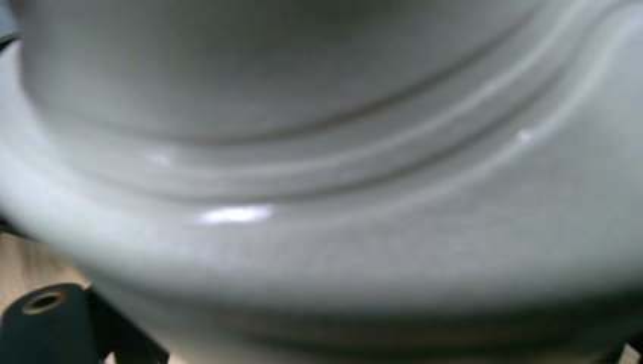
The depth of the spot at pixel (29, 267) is 18.6 cm.
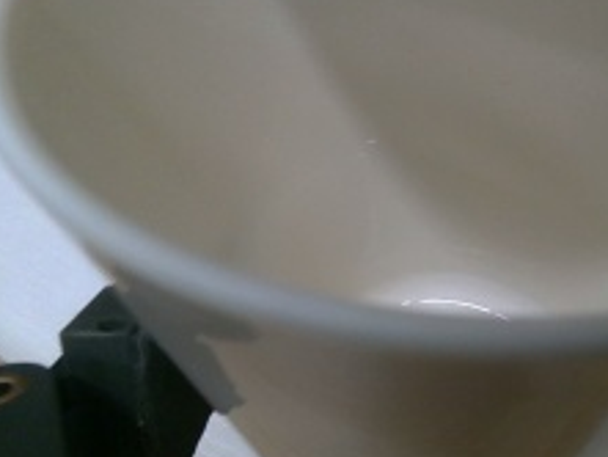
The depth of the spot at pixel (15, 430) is 6.2 cm.
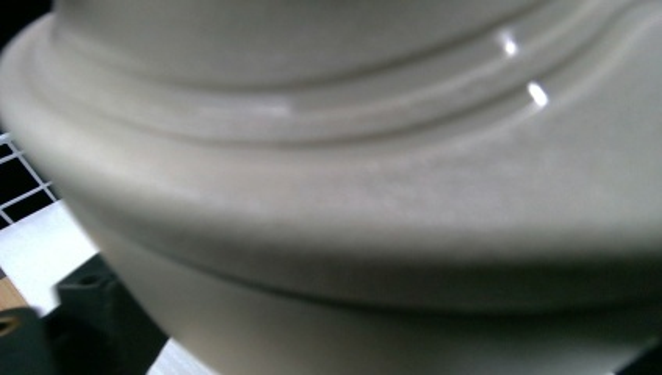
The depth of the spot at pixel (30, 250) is 19.3 cm.
